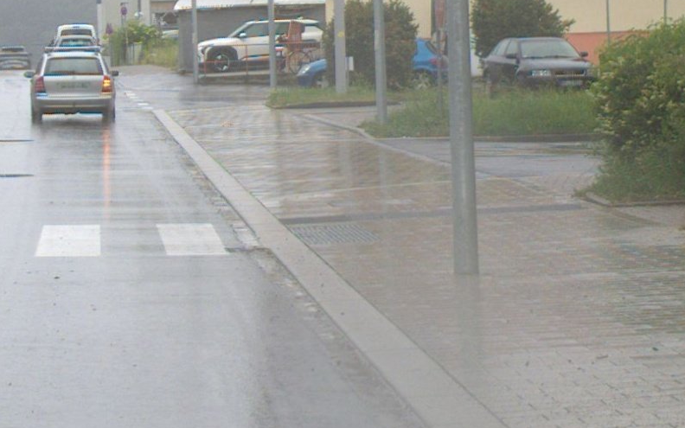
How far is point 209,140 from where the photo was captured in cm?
1959

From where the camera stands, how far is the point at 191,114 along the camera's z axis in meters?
19.4

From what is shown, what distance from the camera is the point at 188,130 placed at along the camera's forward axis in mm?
19536

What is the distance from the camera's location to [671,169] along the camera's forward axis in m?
27.0

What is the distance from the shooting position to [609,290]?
18.2 meters

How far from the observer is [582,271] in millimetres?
19498

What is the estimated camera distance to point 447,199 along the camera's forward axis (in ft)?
92.1
